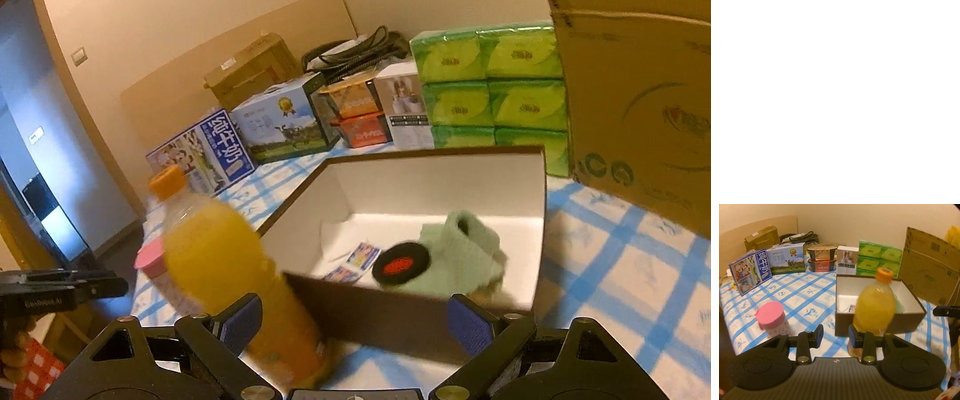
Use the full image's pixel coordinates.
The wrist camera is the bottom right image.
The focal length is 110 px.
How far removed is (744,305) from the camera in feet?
1.544

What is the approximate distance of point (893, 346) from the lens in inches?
2.64

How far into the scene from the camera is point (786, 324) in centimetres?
30.9

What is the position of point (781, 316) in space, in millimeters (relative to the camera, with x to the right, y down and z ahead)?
(-151, 47, 277)

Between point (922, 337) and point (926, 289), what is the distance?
1.074 feet

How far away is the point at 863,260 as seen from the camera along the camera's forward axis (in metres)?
0.618

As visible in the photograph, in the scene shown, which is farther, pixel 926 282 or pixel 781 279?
pixel 781 279

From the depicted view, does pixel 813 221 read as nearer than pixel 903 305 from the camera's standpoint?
No

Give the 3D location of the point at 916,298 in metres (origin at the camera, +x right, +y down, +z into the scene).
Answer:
(0.337, -0.005, 0.389)

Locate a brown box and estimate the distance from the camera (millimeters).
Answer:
[908,323], 341 millimeters

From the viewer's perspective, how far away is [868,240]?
1.073 metres

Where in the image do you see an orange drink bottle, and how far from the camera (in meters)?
(875, 308), 0.196 meters

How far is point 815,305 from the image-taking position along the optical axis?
502 mm

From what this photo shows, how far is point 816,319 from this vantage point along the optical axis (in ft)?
1.448

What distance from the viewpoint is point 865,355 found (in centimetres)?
6.3

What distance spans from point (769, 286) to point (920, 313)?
0.792m

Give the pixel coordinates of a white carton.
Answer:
(846, 260)

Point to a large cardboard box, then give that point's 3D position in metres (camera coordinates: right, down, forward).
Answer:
[929,267], at (0.517, -0.179, 0.445)

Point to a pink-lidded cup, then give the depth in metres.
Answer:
[770, 315], 0.268 metres

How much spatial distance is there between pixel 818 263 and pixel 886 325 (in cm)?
64.8

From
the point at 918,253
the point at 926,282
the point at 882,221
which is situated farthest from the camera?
the point at 882,221

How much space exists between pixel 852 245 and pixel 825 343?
1179 millimetres
